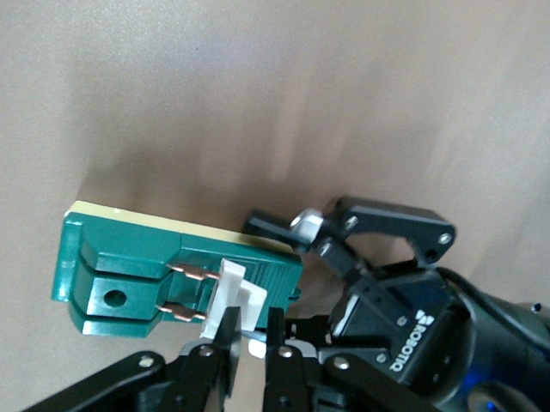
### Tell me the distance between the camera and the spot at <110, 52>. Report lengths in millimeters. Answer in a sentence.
The depth of the spot at <110, 52> is 149 mm.

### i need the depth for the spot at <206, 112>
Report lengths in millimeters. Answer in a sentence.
The range from the camera to the spot at <206, 112> is 169 mm.

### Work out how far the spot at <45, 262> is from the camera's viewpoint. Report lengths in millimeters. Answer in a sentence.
From where the picture was taken, the spot at <45, 262> is about 172 mm away.

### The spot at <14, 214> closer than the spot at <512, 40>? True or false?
True.

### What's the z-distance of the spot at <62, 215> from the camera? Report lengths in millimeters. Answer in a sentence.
In this image, the depth of the spot at <62, 215> is roughly 167 mm.

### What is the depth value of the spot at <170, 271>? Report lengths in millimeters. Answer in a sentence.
Looking through the camera, the spot at <170, 271> is about 150 mm away.

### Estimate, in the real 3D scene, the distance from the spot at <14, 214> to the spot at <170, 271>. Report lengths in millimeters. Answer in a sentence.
A straight line from the spot at <14, 214> to the spot at <170, 271> would be 85 mm long.

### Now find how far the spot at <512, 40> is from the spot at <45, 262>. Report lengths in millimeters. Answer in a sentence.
The spot at <45, 262> and the spot at <512, 40> are 297 mm apart.

